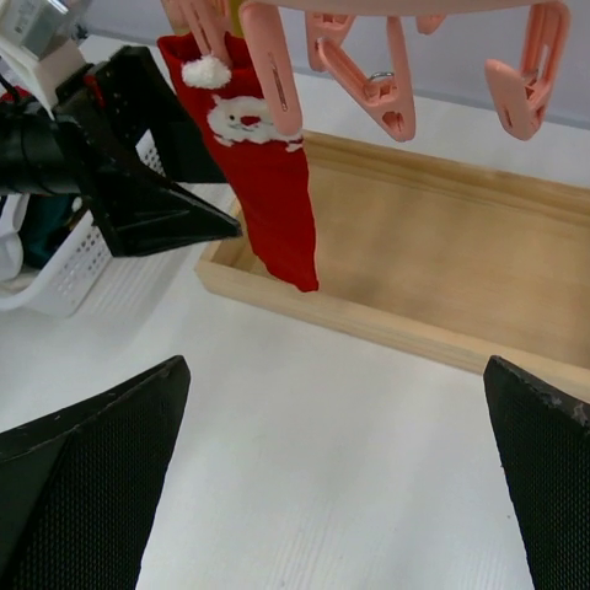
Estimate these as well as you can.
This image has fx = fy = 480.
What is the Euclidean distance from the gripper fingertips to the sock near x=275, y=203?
21.9 cm

